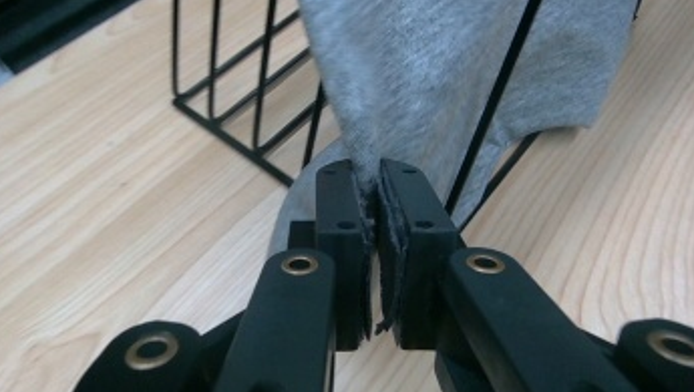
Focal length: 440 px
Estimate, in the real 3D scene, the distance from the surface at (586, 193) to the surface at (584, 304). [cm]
approximately 5.0 cm
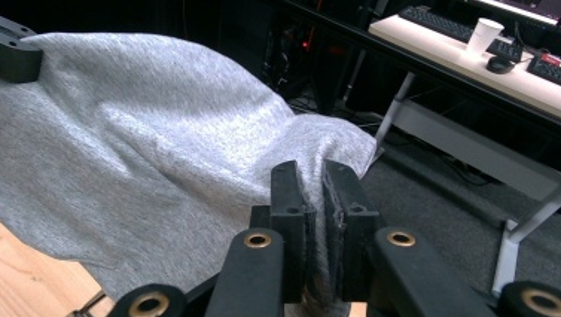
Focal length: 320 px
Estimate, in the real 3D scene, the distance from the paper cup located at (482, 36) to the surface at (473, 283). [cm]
approximately 91.3 cm
